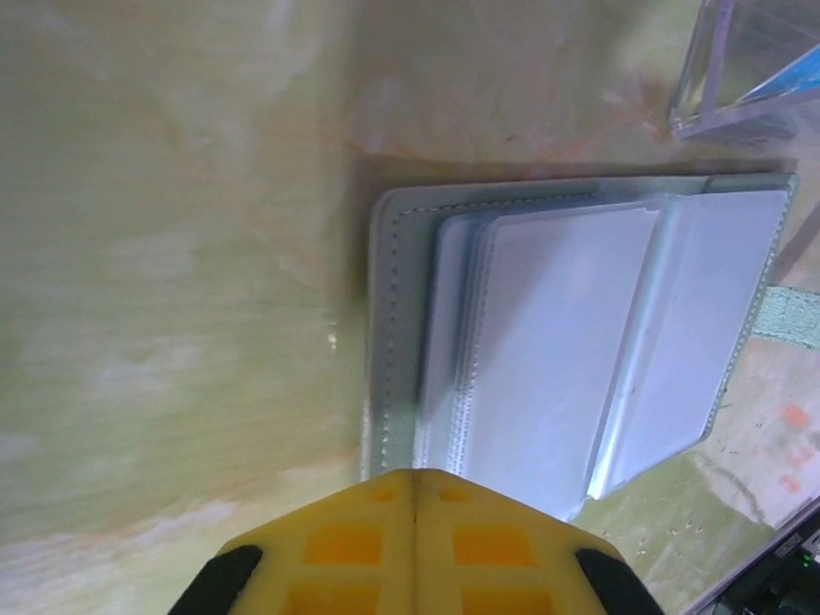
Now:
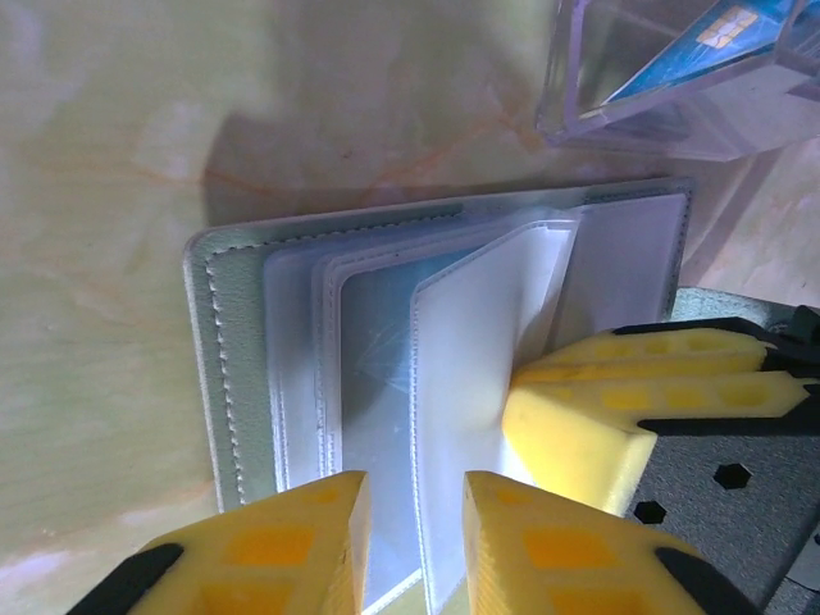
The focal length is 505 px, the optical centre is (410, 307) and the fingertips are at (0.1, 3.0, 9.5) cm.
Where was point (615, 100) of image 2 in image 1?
[750, 98]
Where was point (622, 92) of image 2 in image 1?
[758, 91]
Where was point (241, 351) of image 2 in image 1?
[407, 313]
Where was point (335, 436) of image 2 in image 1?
[471, 402]
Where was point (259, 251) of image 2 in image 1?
[435, 215]
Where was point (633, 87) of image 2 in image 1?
[769, 87]
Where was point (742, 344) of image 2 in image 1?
out of view
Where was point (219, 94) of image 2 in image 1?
[418, 72]
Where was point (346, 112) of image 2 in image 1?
[516, 96]
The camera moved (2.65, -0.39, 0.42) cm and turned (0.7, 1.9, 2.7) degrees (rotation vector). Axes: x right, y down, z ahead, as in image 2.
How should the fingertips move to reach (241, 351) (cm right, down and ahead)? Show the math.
In image 1: (407, 313)
Lens distortion: small
With the camera's turn undone = (407, 313) rotated by (-0.7, -1.9, -2.7) degrees = (391, 320)
Shift in x = 391 − 241 = 150 px
Pixels from centre = 391 − 410 = -19 px
Depth = (focal length × move right − pixels from centre × move ahead) ÷ shift = (505 × 2.65 − (-19) × 0.42) ÷ 150 = (1338.25 − (-7.98)) ÷ 150 = 1346.23 ÷ 150 = 9.0 cm
Right of the camera = (x − centre x) × depth ÷ focal length = (241 − 410) × 9.0 ÷ 505 = -3.0 cm
Down from the camera = (y − centre y) × depth ÷ focal length = (351 − 307) × 9.0 ÷ 505 = 0.8 cm
Offset = (right, down, depth) − fingertips = (-3.0, 0.8, 9.0) − (0.1, 3.0, 9.5) = (-3.1, -2.2, -0.5) cm
Between the fingers? no
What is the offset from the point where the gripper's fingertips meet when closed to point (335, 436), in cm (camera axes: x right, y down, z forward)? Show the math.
In image 1: (471, 402)
Lens distortion: small
With the camera's turn undone = (471, 402) rotated by (-0.7, -1.9, -2.7) degrees = (459, 405)
Shift in x = 459 − 335 = 124 px
Pixels from centre = 459 − 410 = 49 px
Depth = (focal length × move right − pixels from centre × move ahead) ÷ shift = (505 × 2.65 − 49 × 0.42) ÷ 124 = (1338.25 − 20.58) ÷ 124 = 1317.67 ÷ 124 = 10.6 cm
Right of the camera = (x − centre x) × depth ÷ focal length = (335 − 410) × 10.6 ÷ 505 = -1.6 cm
Down from the camera = (y − centre y) × depth ÷ focal length = (436 − 307) × 10.6 ÷ 505 = 2.7 cm
Offset = (right, down, depth) − fingertips = (-1.6, 2.7, 10.6) − (0.1, 3.0, 9.5) = (-1.7, -0.3, 1.1) cm
Between the fingers? maybe
